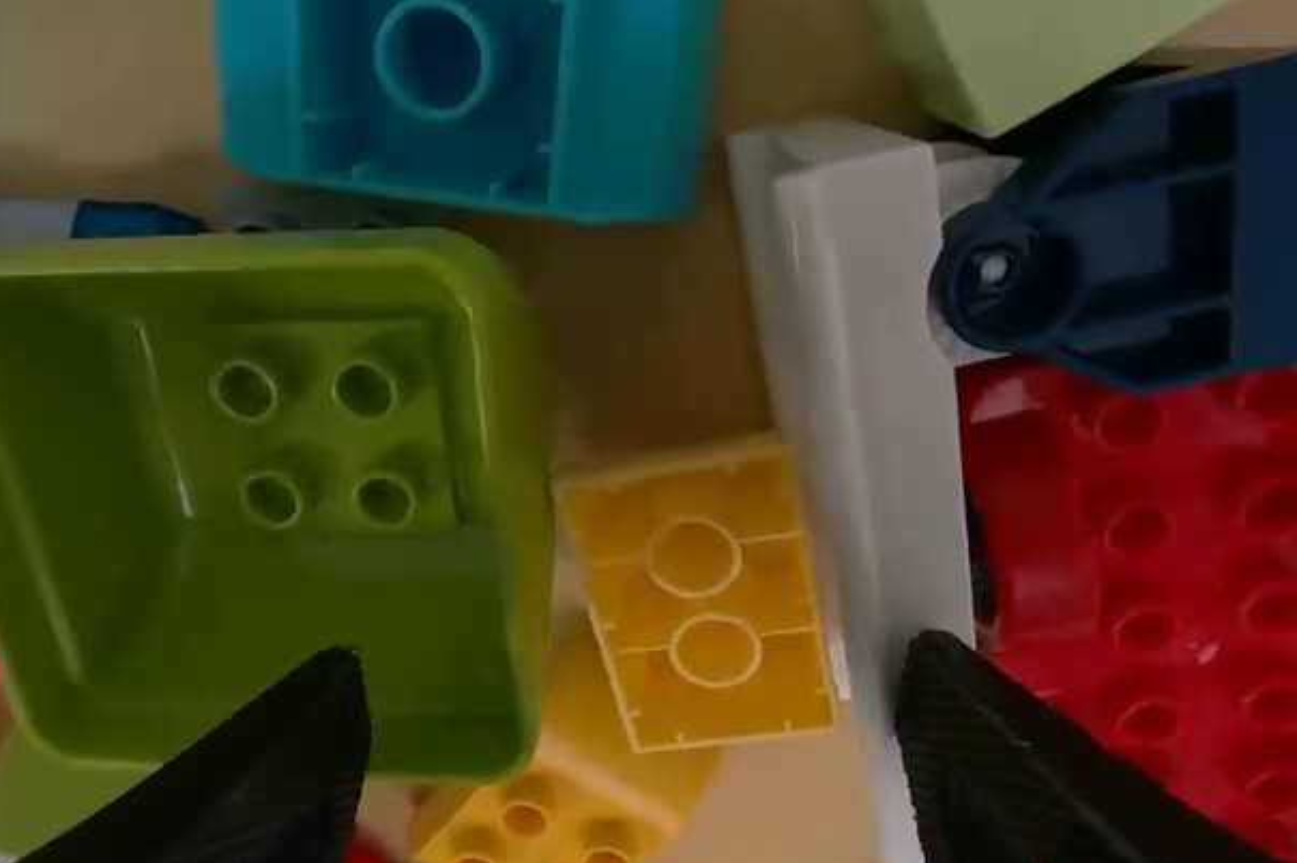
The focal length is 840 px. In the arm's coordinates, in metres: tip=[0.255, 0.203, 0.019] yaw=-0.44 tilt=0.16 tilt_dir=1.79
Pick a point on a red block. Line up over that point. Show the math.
Red block: pixel (1137, 514)
Where the gripper would land: (646, 590)
Gap right in the image ≈ 0.062 m
Gap up in the image ≈ 0.013 m
Image right, in the arm's axes = (cos(yaw), sin(yaw)) = (cos(-0.44), sin(-0.44)) = (0.905, -0.426)
Image up, in the arm's axes = (-sin(yaw), cos(yaw)) = (0.426, 0.905)
Move = gap right · image right + gap up · image up = 0.062 · (0.905, -0.426) + 0.013 · (0.426, 0.905) = (0.062, -0.015) m
Target = tip + move = (0.255, 0.203) + (0.062, -0.015) = (0.317, 0.188) m
Length of the move = √(0.062² + (-0.015)²) = 0.064 m
Lined up before the move (within 0.02 m)? 0.064 ≥ 0.02, so no
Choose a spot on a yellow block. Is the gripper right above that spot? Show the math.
Yellow block: pixel (692, 546)
Where the gripper would land: (646, 590)
Gap right in the image ≈ 0.006 m
Gap up in the image ≈ 0.007 m
Image right, in the arm's axes = (cos(yaw), sin(yaw)) = (cos(-0.44), sin(-0.44)) = (0.905, -0.426)
Image up, in the arm's axes = (-sin(yaw), cos(yaw)) = (0.426, 0.905)
Move = gap right · image right + gap up · image up = 0.006 · (0.905, -0.426) + 0.007 · (0.426, 0.905) = (0.008, 0.004) m
Target = tip + move = (0.255, 0.203) + (0.008, 0.004) = (0.263, 0.207) m
Length of the move = √(0.008² + 0.004²) = 0.009 m
Lined up (within 0.02 m)? 0.009 < 0.02, so yes
